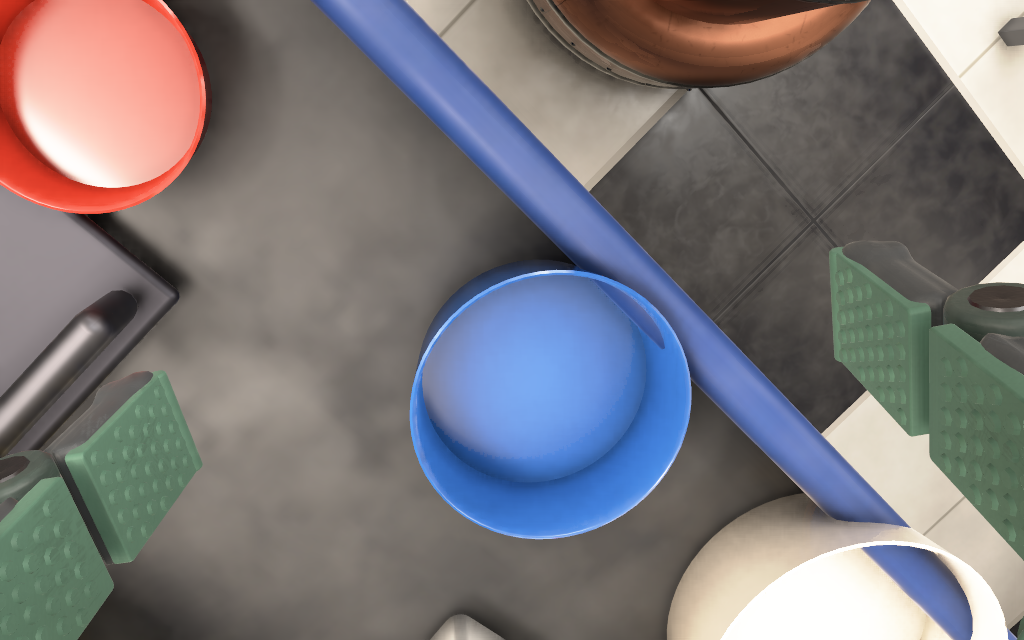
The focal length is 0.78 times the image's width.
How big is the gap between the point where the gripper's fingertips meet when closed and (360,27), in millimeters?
181

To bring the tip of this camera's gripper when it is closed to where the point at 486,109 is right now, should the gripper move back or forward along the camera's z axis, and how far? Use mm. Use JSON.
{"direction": "forward", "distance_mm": 142}

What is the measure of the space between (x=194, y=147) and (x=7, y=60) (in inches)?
3.30

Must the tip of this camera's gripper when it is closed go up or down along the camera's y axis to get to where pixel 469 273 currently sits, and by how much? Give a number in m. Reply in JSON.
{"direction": "up", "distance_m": 0.030}

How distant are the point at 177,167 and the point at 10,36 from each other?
0.084 metres

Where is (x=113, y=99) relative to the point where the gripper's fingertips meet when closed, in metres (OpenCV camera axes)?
(-0.154, -0.096, 0.149)

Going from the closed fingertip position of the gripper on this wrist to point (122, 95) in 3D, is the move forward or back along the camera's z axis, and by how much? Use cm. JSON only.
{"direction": "forward", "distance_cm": 14.9}

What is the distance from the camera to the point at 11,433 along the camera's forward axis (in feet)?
0.976

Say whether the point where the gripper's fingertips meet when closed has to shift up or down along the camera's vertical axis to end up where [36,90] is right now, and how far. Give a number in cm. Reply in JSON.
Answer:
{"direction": "up", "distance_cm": 9.8}

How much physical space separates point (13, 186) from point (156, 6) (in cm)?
8.5

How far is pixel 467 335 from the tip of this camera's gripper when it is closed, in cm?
19.7

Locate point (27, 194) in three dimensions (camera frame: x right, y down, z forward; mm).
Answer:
(-178, -46, 297)

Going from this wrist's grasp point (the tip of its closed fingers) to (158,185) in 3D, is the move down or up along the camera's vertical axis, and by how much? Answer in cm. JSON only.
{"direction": "up", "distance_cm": 6.0}

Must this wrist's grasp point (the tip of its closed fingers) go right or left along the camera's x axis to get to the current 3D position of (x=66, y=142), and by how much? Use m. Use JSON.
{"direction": "left", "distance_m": 0.174}

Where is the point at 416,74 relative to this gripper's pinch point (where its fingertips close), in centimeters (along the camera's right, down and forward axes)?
(-3.3, -10.2, 13.4)

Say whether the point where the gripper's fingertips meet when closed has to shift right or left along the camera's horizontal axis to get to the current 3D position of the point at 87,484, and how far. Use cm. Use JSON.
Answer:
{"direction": "left", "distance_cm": 7.2}

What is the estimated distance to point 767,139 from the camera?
48.12 inches

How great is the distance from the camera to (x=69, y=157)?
1.057ft

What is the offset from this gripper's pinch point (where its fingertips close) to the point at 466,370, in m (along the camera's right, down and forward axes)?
(-0.018, 0.014, 0.200)

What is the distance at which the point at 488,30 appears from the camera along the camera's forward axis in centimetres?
112.2
